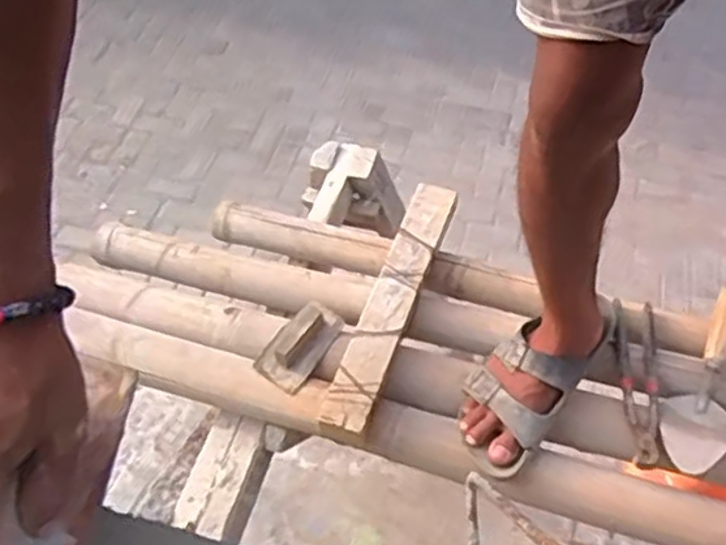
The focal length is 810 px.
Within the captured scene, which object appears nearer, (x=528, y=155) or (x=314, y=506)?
(x=528, y=155)

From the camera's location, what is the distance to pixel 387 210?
1.295m

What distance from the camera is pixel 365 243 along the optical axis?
1125 mm

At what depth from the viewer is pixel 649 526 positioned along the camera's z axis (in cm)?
92.6

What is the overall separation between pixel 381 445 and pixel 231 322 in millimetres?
250

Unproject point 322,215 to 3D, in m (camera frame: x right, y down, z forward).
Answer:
(-0.059, -0.087, 1.228)

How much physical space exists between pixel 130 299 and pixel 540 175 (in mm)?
587

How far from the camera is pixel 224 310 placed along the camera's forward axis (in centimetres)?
106.2

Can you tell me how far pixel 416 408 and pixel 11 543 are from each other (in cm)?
62.5

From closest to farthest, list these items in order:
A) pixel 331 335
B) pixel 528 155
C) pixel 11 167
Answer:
pixel 11 167, pixel 528 155, pixel 331 335

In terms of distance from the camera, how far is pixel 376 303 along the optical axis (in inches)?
39.82

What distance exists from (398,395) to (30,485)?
0.649 m

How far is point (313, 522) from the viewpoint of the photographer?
2.364m

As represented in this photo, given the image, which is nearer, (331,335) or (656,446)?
(656,446)

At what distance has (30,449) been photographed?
36.8 centimetres

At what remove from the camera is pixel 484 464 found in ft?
3.050

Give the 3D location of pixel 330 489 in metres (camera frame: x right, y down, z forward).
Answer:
(-0.088, 0.617, 2.417)

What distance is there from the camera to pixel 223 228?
3.860 feet

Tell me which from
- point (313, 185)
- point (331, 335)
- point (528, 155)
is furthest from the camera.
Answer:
point (313, 185)

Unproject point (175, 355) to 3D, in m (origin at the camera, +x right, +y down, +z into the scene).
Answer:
(-0.231, 0.100, 1.044)

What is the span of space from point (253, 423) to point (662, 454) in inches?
19.12

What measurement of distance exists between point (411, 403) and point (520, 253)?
5.809ft

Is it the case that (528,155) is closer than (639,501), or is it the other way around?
(528,155)
